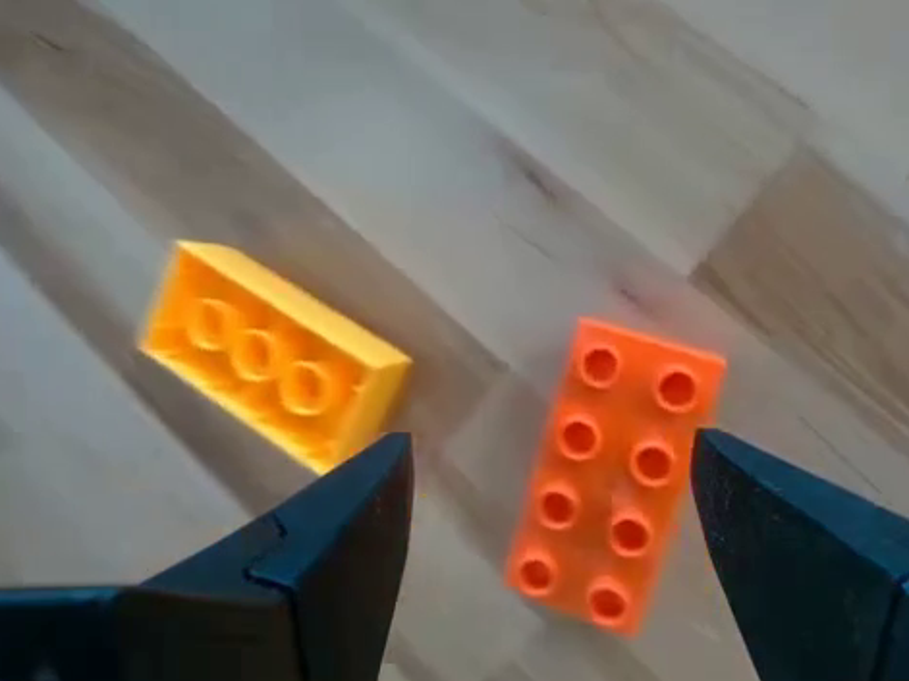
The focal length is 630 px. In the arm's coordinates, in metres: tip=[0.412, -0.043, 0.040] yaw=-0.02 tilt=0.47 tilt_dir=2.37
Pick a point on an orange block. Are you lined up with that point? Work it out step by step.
Orange block: at (639, 384)
Where the gripper would land: (587, 434)
Error right in the image ≈ 0.010 m
Error up in the image ≈ 0.010 m
Image right, in the arm's axes = (cos(yaw), sin(yaw)) = (cos(-0.02), sin(-0.02)) = (1.000, -0.020)
Image up, in the arm's axes = (-sin(yaw), cos(yaw)) = (0.020, 1.000)
Move = error right * image right + error up * image up = 0.010 * (1.000, -0.020) + 0.010 * (0.020, 1.000) = (0.010, 0.010) m
New position = tip + move = (0.412, -0.043) + (0.010, 0.010) = (0.422, -0.033) m
Length of the move = sqrt(0.010^2 + 0.010^2) = 0.014 m
Lined up (within 0.02 m)? 0.014 < 0.02, so yes
